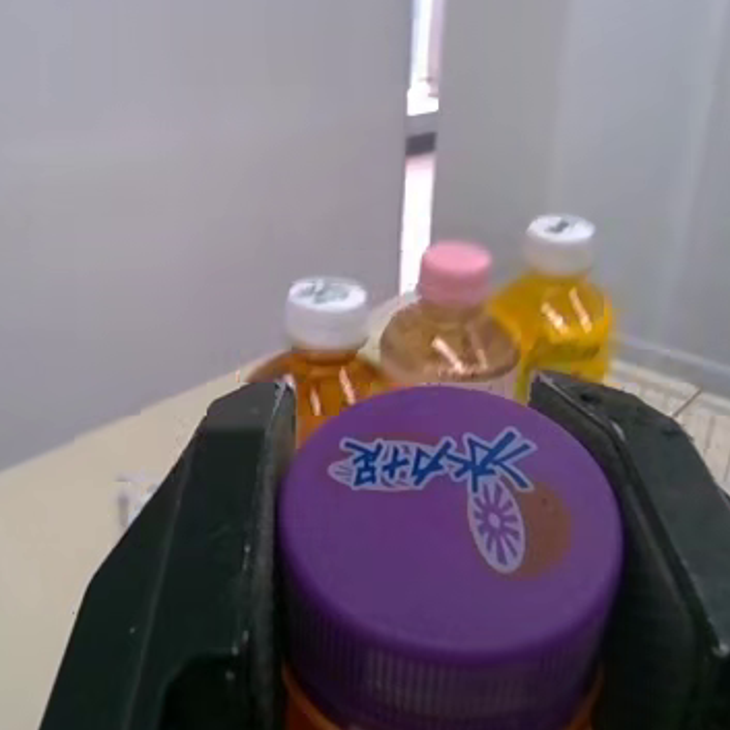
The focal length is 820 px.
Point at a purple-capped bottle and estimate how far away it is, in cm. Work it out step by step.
Location: (451, 542)
Edges: (284, 583), (617, 583)
Size in pixels = 617 - 284 = 333 px
Physical size ≈ 2.7 cm
Distance = focal length · physical size / size in pixels = 820 · 2.7 / 333 = 6.6 cm
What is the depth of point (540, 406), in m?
0.09
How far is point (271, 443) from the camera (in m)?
0.08
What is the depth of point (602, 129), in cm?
98.5
